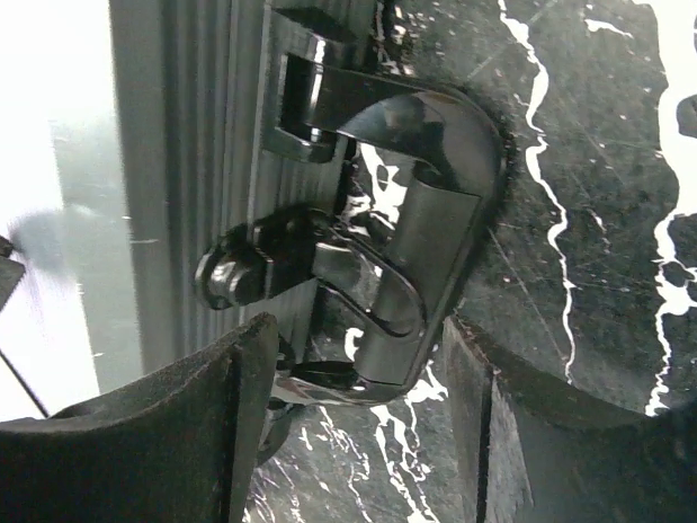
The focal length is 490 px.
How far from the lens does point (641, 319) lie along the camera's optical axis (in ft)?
0.437

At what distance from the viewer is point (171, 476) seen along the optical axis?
0.251 ft

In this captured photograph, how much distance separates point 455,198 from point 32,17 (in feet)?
0.342

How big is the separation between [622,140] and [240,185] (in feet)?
0.343

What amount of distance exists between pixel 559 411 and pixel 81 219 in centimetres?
11.5

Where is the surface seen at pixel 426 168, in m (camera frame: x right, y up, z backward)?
(0.022, 0.026, -0.136)

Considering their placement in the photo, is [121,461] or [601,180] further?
[601,180]

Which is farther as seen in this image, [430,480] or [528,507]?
[430,480]

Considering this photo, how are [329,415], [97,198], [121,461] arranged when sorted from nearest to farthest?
1. [121,461]
2. [97,198]
3. [329,415]

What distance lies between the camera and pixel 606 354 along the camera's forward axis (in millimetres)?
144

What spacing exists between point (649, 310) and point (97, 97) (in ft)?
0.482

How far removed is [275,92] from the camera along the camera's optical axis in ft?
0.425

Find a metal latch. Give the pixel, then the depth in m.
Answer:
(411, 256), 0.155 m

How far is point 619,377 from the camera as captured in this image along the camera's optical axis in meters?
0.143

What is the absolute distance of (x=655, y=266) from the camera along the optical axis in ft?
0.412

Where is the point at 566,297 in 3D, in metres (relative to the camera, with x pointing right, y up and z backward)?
(0.068, -0.011, -0.146)

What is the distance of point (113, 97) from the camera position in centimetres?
10.4

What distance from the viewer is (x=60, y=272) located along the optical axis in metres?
0.145
